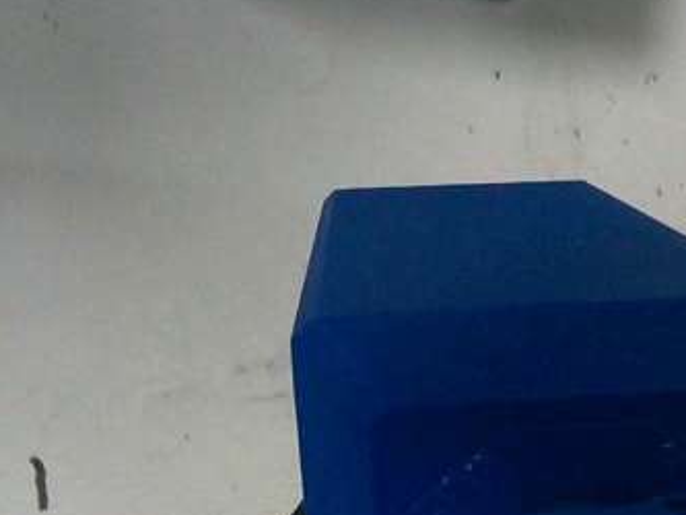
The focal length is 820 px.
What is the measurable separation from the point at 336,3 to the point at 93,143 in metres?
0.075

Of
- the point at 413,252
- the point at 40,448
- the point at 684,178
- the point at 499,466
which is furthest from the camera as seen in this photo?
the point at 684,178

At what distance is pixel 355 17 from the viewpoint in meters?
0.232

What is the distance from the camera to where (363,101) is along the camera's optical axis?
235mm

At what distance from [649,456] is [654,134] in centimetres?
20.2

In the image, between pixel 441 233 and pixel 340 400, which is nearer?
pixel 340 400

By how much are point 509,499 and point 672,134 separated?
21.1cm

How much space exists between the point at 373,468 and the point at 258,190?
0.168 m

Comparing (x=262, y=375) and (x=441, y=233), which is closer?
(x=441, y=233)

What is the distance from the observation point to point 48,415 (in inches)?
8.96

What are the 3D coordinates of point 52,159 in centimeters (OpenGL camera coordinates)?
(-7.4, 2.5, -22.2)

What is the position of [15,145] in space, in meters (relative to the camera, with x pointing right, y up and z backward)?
(-0.083, 0.028, -0.220)

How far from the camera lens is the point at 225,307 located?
233mm

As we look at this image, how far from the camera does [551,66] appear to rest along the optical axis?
0.797 feet

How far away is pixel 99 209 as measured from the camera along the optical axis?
0.225 metres

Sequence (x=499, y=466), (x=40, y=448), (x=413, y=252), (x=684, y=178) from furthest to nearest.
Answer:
(x=684, y=178)
(x=40, y=448)
(x=413, y=252)
(x=499, y=466)

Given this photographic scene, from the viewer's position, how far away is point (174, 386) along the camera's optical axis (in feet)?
0.764

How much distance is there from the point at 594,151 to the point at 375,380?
19.7 cm

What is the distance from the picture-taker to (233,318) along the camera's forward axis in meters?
0.234

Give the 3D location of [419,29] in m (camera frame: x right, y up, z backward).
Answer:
(0.022, 0.064, -0.236)

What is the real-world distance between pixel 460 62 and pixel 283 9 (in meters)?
0.052

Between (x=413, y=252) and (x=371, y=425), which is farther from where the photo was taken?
(x=413, y=252)

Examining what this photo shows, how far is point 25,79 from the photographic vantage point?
21.9cm
